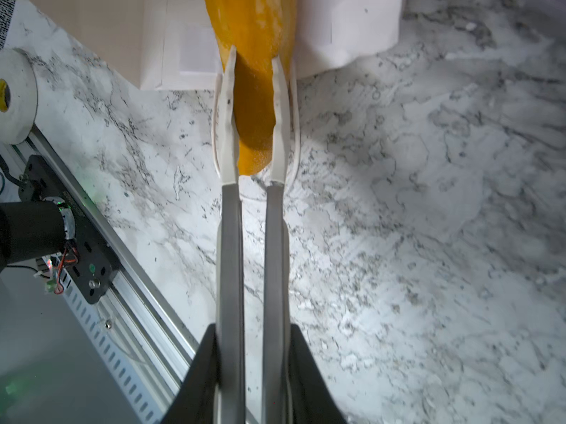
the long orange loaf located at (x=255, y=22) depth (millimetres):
115
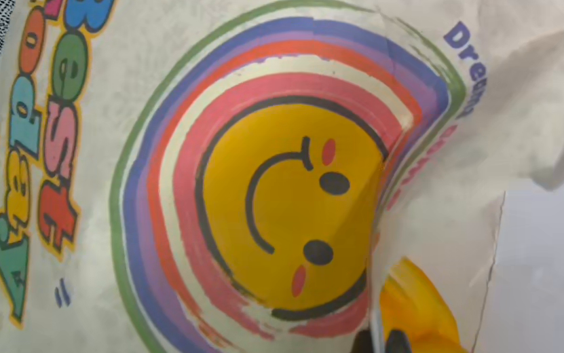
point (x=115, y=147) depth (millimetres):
161
